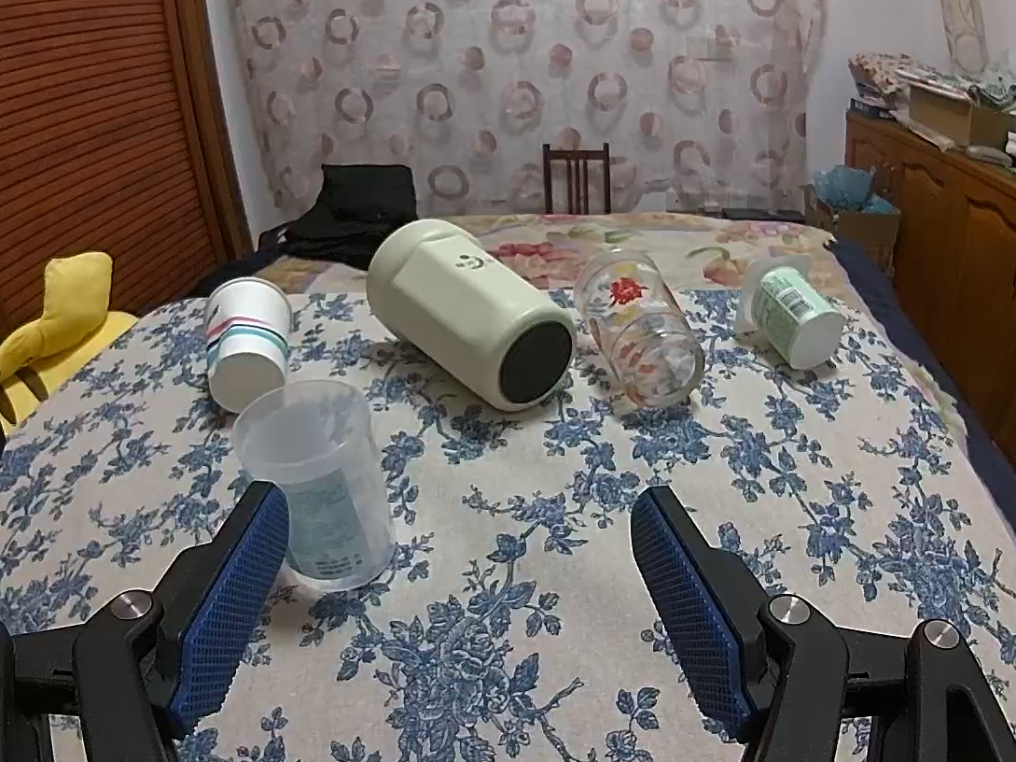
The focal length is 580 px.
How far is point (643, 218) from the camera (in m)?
1.431
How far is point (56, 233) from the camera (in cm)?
86.5
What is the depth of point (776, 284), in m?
0.351
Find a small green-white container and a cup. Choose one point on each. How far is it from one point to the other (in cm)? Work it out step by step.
Small green-white container: pixel (799, 321), depth ~ 32.3 cm
Cup: pixel (306, 439), depth ~ 22.7 cm
Offset across the image ~ 28.5 cm
Depth offset = 32.3 - 22.7 = 9.6 cm
Distance = sqrt(offset across the image**2 + depth offset**2) = sqrt(28.5**2 + 9.6**2) = 30.1 cm
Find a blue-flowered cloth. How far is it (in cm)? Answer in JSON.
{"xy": [466, 742], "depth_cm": 17.2}
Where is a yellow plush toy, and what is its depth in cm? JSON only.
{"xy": [73, 330], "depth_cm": 67.2}
